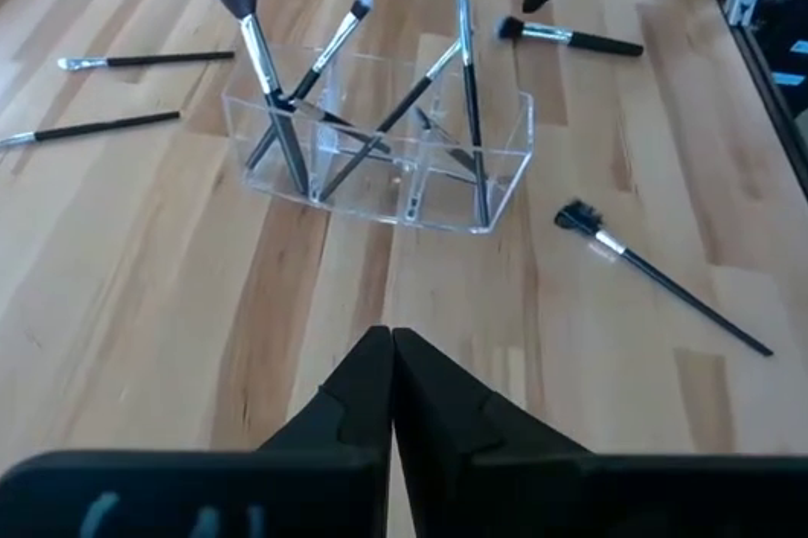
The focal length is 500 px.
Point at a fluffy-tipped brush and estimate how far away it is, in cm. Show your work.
Location: (513, 28)
Edge pixels: (498, 26), (642, 50)
Size in pixels = √((642 − 498)² + (50 − 26)²) = 146 px
True size ≈ 13.9 cm
Depth = focal length × true size / size in pixels = 500 × 13.9 / 146 = 47.6 cm
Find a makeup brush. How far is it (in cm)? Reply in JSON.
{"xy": [578, 218], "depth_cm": 34.7}
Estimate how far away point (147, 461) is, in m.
0.03
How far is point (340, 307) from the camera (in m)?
0.31
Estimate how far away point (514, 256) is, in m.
0.34
